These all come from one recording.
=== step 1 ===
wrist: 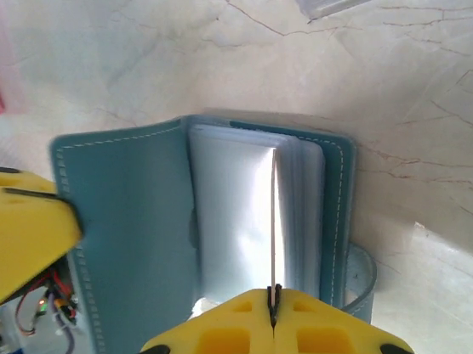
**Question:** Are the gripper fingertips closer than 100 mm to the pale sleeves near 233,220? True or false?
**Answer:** True.

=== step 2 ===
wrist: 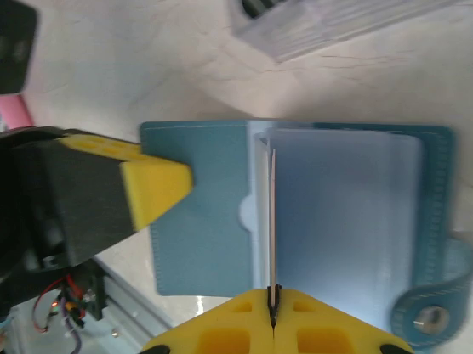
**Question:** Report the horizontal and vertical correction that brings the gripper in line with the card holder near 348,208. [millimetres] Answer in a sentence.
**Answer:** Shift 30 mm to the right and 5 mm up.

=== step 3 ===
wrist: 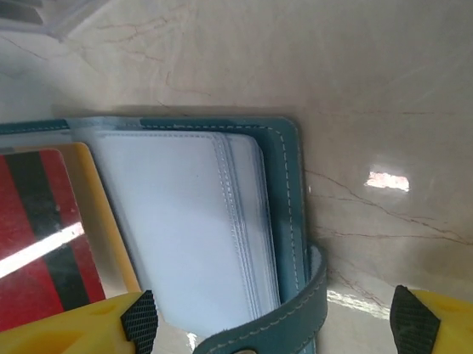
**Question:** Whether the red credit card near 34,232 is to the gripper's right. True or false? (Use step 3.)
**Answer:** False.

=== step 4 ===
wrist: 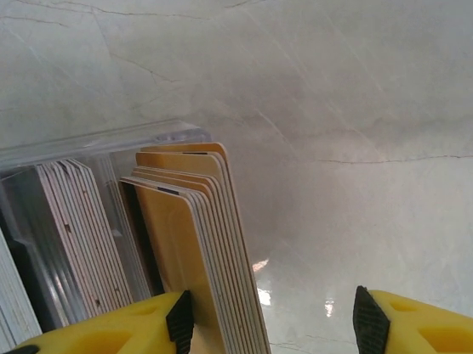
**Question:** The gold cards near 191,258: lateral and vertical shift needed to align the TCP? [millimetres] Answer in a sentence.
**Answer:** The move is 21 mm to the left and 17 mm up.

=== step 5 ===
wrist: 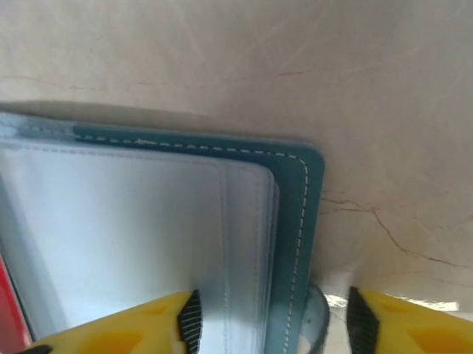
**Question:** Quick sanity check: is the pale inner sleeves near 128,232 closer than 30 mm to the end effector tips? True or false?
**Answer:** False.

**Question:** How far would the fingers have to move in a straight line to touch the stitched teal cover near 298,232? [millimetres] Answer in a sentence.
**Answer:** Distance is 24 mm.

